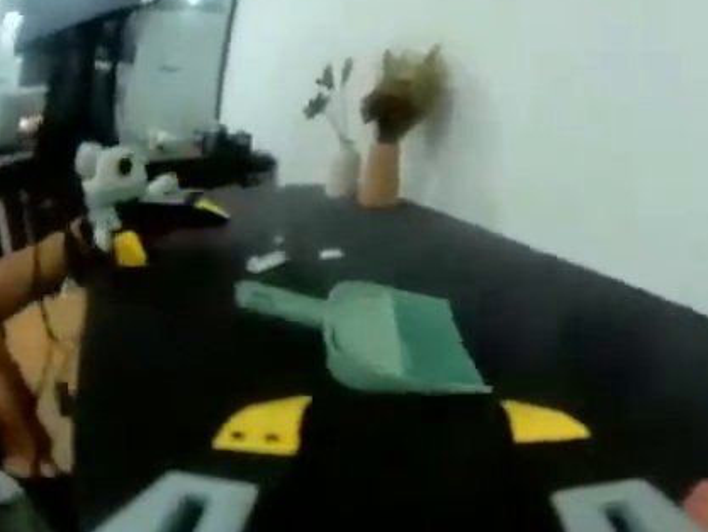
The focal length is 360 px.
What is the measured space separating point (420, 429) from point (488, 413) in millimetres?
51

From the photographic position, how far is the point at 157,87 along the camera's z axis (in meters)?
2.044

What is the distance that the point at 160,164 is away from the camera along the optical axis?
1.236m

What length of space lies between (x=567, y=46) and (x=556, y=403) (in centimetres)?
57.0

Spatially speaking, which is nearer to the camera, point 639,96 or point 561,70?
point 639,96

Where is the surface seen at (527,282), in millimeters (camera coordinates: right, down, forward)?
(230, 26, 438)

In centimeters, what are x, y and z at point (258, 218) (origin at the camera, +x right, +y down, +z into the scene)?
(-17.0, -8.1, 61.4)

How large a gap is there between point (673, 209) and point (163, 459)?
639mm

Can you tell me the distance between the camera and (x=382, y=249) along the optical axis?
1.722 feet

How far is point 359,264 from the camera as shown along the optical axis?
0.461m

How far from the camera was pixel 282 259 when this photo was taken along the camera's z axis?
455mm

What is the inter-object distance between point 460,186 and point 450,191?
0.032 metres

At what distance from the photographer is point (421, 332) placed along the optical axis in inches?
11.61

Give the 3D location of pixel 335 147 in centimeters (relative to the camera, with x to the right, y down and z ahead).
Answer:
(-6.7, -38.6, 112.2)

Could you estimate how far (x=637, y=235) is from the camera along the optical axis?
16.58 inches

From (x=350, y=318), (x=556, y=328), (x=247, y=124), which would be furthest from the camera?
(x=247, y=124)

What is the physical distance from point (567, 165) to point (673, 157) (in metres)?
0.191

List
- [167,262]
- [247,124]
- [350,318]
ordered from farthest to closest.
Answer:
[247,124] → [167,262] → [350,318]

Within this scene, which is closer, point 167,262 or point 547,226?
point 167,262

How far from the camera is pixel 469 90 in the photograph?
0.648 metres

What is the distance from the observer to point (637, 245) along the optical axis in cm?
42.4

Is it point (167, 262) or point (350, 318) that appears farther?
point (167, 262)

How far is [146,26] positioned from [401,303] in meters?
2.748
